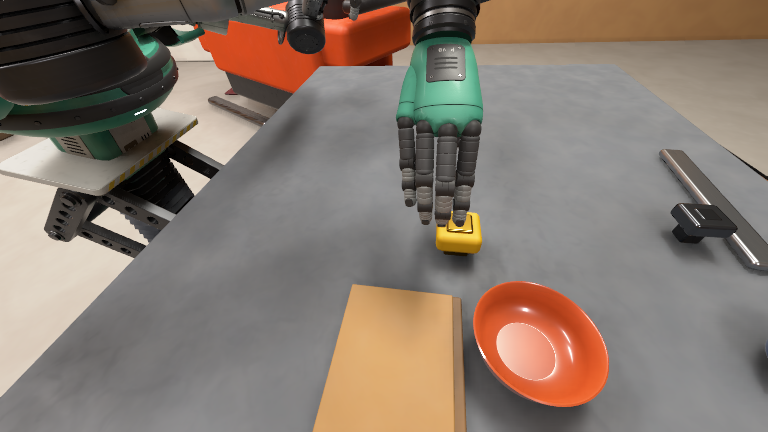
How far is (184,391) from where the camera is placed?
278mm

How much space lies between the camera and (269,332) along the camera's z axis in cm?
31.6

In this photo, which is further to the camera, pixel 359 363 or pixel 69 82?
pixel 359 363

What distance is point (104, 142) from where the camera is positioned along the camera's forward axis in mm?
523

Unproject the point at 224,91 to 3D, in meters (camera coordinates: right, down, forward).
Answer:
(-1.813, -1.415, 3.217)

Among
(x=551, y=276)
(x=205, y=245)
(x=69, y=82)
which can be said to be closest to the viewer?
(x=69, y=82)

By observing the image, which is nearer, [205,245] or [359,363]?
[359,363]

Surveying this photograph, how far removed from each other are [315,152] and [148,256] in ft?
1.070

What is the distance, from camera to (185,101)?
120.54 inches

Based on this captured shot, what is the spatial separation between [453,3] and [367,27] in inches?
59.63

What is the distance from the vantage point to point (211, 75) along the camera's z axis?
12.008 feet

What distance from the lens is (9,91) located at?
18.6cm

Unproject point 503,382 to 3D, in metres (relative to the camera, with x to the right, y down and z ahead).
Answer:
(0.100, 0.139, 0.237)

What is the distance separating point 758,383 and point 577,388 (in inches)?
6.87

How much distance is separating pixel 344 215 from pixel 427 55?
259 millimetres

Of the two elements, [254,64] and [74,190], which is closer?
[74,190]

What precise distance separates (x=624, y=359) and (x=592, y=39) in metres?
5.016

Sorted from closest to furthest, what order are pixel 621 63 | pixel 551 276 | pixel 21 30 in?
pixel 21 30
pixel 551 276
pixel 621 63

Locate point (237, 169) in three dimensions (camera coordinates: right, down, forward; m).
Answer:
(-0.287, -0.091, 0.555)

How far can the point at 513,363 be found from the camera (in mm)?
274

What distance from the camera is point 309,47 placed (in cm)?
72.5

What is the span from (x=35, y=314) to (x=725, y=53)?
20.538ft

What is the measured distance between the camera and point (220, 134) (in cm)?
246.5
